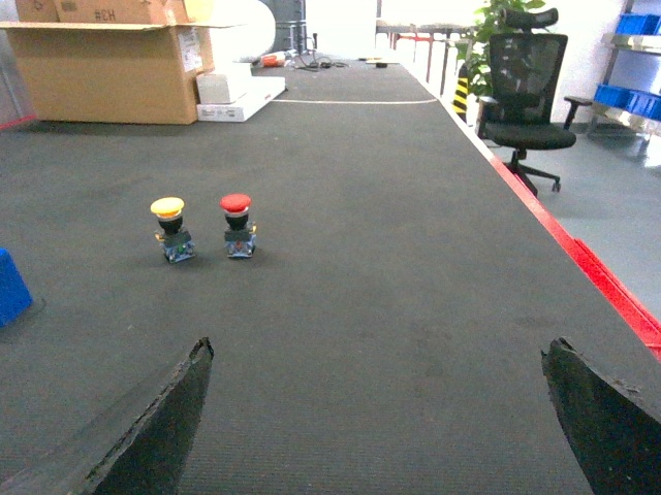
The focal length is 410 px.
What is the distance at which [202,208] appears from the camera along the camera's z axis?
688 millimetres

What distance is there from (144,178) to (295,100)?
31.21 inches

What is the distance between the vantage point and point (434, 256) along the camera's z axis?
22.31 inches

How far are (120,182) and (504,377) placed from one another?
74.7cm

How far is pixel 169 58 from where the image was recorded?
3.506 feet

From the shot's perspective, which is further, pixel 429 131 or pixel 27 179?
pixel 429 131

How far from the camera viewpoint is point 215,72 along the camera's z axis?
45.78 inches

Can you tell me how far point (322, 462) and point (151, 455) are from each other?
26.6cm

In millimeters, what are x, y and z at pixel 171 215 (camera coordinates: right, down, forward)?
(-202, -51, 505)

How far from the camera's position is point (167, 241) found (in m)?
0.518

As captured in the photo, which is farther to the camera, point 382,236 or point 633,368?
point 382,236

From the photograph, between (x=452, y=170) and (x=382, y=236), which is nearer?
(x=382, y=236)

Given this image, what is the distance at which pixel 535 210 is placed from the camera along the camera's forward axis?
2.303 ft

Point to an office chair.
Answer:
(527, 103)

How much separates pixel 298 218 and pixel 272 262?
139 millimetres

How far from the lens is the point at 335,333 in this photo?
426mm

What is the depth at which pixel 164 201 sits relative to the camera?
1.687 ft

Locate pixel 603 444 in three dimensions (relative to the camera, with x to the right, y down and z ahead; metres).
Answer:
(0.053, 0.038, 0.082)
